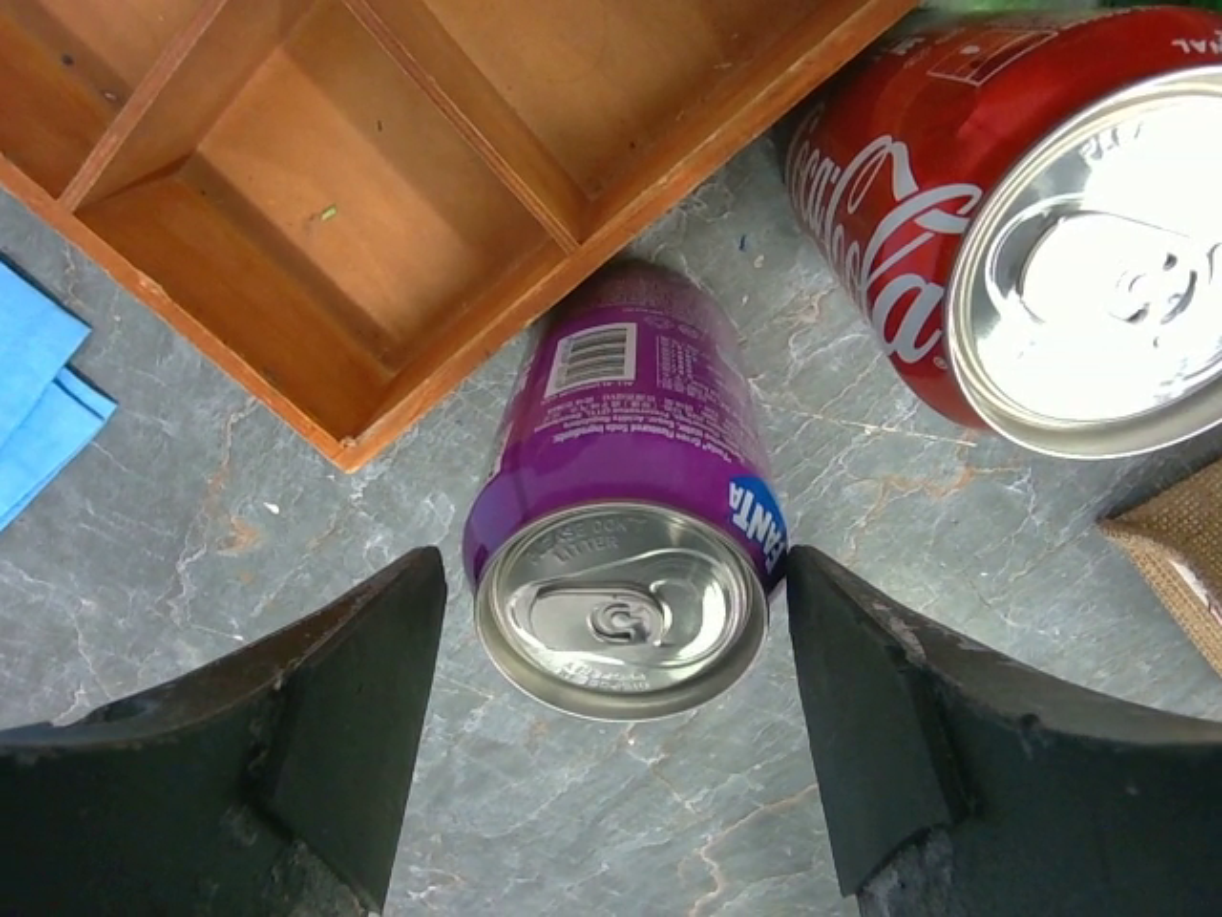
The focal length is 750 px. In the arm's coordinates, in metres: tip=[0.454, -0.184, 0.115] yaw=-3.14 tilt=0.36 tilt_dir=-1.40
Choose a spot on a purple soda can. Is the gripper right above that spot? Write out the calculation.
Purple soda can: at (625, 533)
Going straight down, the gripper lands at: (610, 553)
Error right in the picture ≈ 0.004 m
Error up in the picture ≈ 0.019 m
Picture right, in the arm's axes = (cos(yaw), sin(yaw)) = (cos(-3.14), sin(-3.14)) = (-1.000, -0.002)
Picture up, in the arm's axes = (-sin(yaw), cos(yaw)) = (0.002, -1.000)
Move = error right × picture right + error up × picture up = 0.004 × (-1.000, -0.002) + 0.019 × (0.002, -1.000) = (-0.004, -0.019) m
New position = tip + move = (0.454, -0.184) + (-0.004, -0.019) = (0.450, -0.203) m
Distance to move = √((-0.004)² + (-0.019)²) = 0.019 m
Lined up (within 0.02 m)? 0.019 < 0.02, so yes
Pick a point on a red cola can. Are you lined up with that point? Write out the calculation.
Red cola can: at (1003, 180)
Going straight down, the gripper lands at: (610, 553)
Error right in the picture ≈ 0.052 m
Error up in the picture ≈ 0.074 m
Picture right, in the arm's axes = (cos(yaw), sin(yaw)) = (cos(-3.14), sin(-3.14)) = (-1.000, -0.002)
Picture up, in the arm's axes = (-sin(yaw), cos(yaw)) = (0.002, -1.000)
Move = error right × picture right + error up × picture up = 0.052 × (-1.000, -0.002) + 0.074 × (0.002, -1.000) = (-0.052, -0.074) m
New position = tip + move = (0.454, -0.184) + (-0.052, -0.074) = (0.402, -0.258) m
Distance to move = √((-0.052)² + (-0.074)²) = 0.090 m
Lined up (within 0.02 m)? 0.090 ≥ 0.02, so no
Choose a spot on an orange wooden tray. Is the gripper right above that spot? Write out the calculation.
Orange wooden tray: at (346, 190)
Going straight down, the gripper lands at: (610, 553)
Error right in the picture ≈ -0.078 m
Error up in the picture ≈ 0.053 m
Picture right, in the arm's axes = (cos(yaw), sin(yaw)) = (cos(-3.14), sin(-3.14)) = (-1.000, -0.002)
Picture up, in the arm's axes = (-sin(yaw), cos(yaw)) = (0.002, -1.000)
Move = error right × picture right + error up × picture up = -0.078 × (-1.000, -0.002) + 0.053 × (0.002, -1.000) = (0.078, -0.053) m
New position = tip + move = (0.454, -0.184) + (0.078, -0.053) = (0.532, -0.237) m
Distance to move = √(0.078² + (-0.053)²) = 0.094 m
Lined up (within 0.02 m)? 0.094 ≥ 0.02, so no
